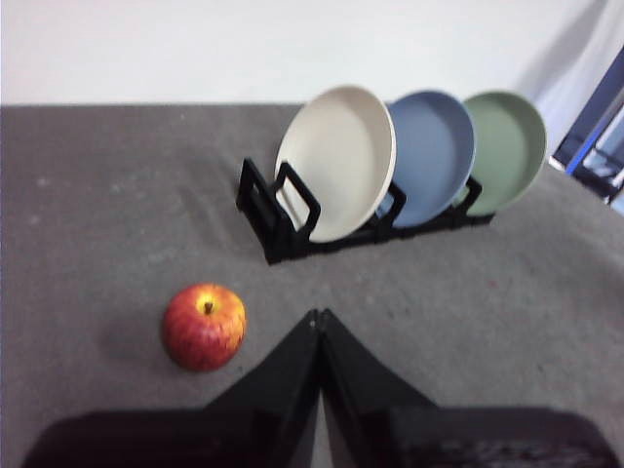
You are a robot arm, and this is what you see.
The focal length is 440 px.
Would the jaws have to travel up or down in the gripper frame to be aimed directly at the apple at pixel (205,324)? You'd move down.
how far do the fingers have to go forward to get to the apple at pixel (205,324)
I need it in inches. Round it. 9 in ahead.
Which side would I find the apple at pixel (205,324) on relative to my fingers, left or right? Left!
